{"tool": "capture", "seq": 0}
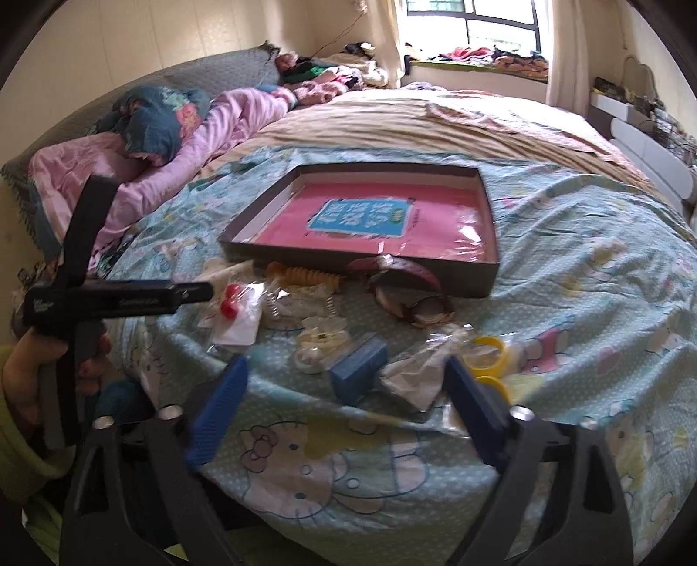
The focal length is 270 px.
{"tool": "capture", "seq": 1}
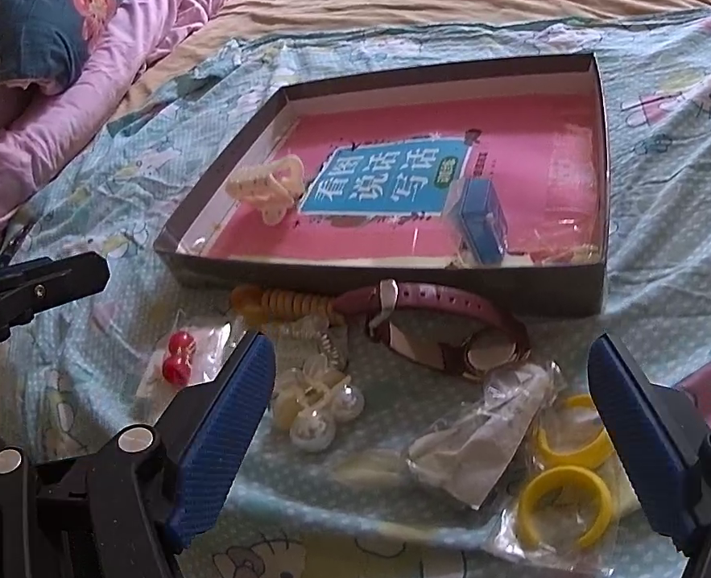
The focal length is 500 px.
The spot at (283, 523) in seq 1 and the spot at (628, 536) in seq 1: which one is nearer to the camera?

the spot at (628, 536) in seq 1

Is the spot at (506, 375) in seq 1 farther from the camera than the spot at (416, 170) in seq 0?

nope

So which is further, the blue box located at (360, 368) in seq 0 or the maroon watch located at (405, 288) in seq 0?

the maroon watch

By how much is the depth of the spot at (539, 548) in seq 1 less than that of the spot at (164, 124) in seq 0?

11.6 in

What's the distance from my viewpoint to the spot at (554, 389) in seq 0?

5.3 in

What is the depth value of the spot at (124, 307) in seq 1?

14.4 in

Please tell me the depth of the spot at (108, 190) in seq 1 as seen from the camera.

21.1 in

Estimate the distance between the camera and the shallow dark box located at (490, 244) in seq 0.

9.4 in

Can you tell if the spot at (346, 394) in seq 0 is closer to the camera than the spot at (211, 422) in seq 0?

nope

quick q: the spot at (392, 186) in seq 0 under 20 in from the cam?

yep

